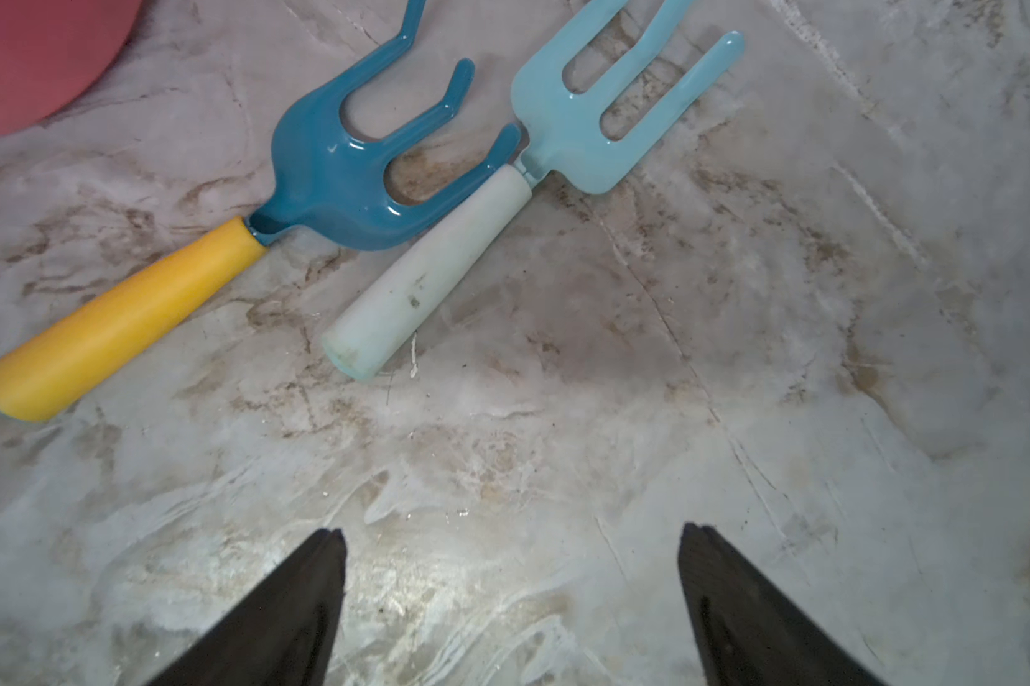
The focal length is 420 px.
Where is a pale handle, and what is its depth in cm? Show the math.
Position in the image: (382, 319)
Opposite edges: (338, 366), (517, 171)
Span in the image = √((517 − 338)² + (366 − 171)²) = 265 px
Real span ≈ 10.1 cm
Depth = focal length × real span / span in the image = 420 × 10.1 / 265 = 16.0 cm
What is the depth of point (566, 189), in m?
0.195
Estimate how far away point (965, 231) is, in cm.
21.4
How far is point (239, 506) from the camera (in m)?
0.174
